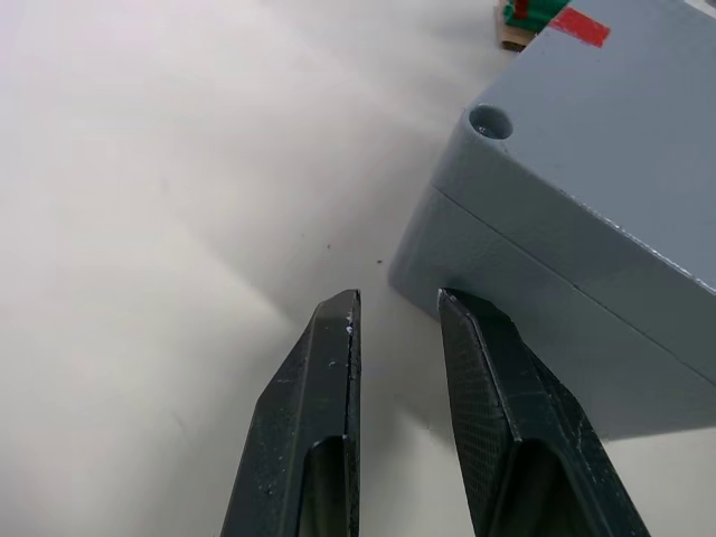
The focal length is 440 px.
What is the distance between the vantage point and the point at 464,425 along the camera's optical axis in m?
0.075

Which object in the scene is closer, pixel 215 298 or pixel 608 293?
pixel 608 293

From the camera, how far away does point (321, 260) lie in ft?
0.413

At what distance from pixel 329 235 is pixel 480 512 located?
0.083 metres

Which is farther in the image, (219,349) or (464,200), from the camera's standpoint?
(219,349)

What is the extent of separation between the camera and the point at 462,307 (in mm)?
83

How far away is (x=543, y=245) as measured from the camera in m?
0.074

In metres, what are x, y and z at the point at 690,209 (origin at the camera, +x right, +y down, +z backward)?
(0.055, -0.010, -0.072)

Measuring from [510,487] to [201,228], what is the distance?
10.3cm

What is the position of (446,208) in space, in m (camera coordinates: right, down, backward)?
(0.016, -0.011, -0.080)

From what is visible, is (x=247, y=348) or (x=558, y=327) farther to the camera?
(x=247, y=348)

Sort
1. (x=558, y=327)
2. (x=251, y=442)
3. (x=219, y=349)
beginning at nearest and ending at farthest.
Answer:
(x=251, y=442) < (x=558, y=327) < (x=219, y=349)

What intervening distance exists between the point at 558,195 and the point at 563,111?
19mm

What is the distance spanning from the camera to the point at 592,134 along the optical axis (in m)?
0.075

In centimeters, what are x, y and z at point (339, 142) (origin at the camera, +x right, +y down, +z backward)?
(-0.7, -4.2, -14.9)

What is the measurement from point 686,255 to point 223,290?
10.3cm

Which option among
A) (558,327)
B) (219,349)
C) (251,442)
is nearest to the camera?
(251,442)

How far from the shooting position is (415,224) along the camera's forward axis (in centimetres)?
9.0

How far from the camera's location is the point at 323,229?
0.130 metres

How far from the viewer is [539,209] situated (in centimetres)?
7.1

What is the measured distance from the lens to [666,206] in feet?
0.234

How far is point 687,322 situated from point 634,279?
0.012 meters
